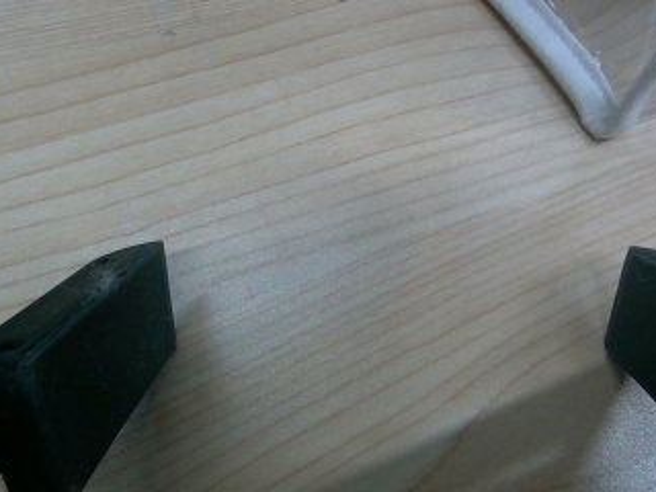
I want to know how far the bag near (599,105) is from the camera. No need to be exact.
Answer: The bag near (599,105) sits about 124 millimetres away.
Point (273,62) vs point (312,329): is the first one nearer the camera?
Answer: no
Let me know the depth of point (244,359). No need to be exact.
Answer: That's 102 millimetres.
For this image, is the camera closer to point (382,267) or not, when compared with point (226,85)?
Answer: yes
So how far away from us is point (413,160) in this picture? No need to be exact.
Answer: Point (413,160) sits about 121 millimetres away.
